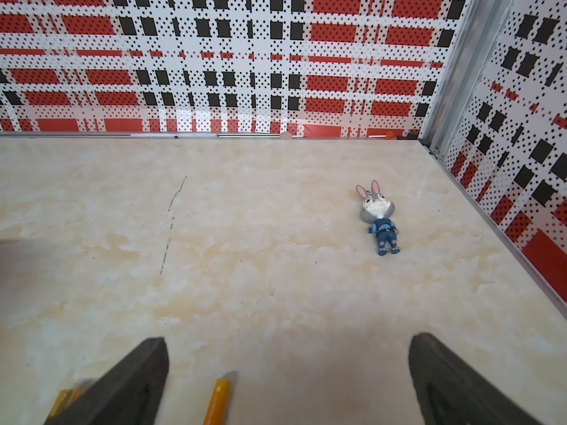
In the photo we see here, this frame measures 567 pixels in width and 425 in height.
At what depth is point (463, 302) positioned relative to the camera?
0.23m

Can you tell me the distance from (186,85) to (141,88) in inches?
3.05

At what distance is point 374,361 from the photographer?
19.0 centimetres

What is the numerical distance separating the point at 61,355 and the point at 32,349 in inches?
0.92

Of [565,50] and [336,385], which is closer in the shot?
[336,385]

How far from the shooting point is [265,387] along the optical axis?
0.18 m

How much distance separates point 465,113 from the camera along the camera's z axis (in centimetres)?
41.5

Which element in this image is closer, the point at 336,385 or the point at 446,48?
the point at 336,385

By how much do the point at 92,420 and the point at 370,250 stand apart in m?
0.24

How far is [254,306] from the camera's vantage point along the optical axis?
0.22 meters

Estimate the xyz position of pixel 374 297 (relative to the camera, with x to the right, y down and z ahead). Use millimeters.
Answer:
(79, 68, 227)

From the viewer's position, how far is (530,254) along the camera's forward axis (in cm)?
31.8

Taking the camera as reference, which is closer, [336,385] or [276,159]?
[336,385]

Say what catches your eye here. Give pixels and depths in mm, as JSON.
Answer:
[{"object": "orange battery", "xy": [216, 406], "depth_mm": 162}]

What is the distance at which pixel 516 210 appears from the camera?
1.096 feet

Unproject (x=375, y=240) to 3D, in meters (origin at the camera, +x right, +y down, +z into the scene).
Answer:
(0.097, 0.027, 0.275)

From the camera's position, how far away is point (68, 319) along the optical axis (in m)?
0.21

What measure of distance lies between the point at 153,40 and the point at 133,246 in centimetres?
31.1
